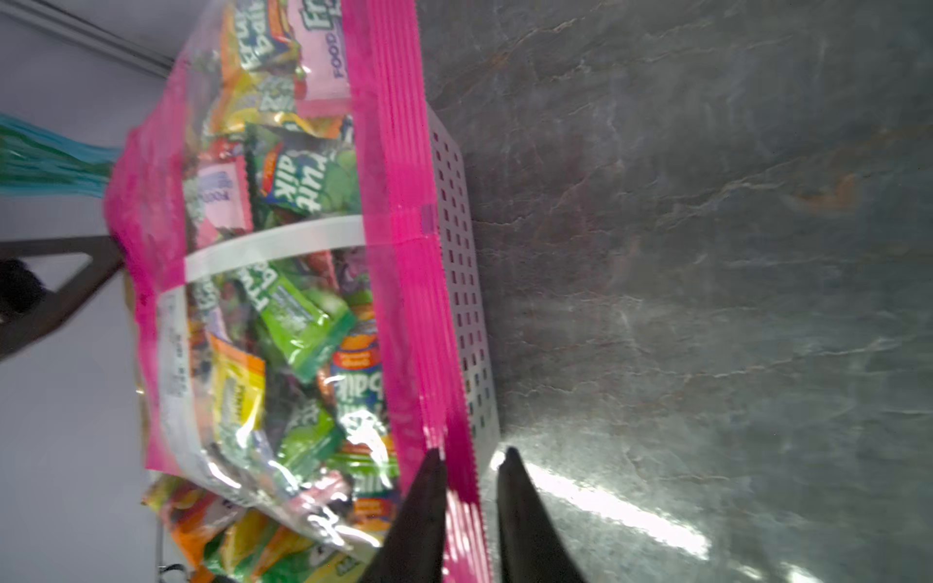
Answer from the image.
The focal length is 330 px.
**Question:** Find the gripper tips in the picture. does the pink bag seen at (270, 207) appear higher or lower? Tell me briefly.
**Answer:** The pink bag seen at (270, 207) is higher in the picture.

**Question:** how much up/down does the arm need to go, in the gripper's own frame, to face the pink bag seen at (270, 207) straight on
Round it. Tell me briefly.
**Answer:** Shift 2 inches up to line up.

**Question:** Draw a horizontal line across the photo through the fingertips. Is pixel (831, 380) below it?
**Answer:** No.

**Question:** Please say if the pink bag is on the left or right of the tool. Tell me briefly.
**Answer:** Left.

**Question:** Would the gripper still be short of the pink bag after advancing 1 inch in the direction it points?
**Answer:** yes

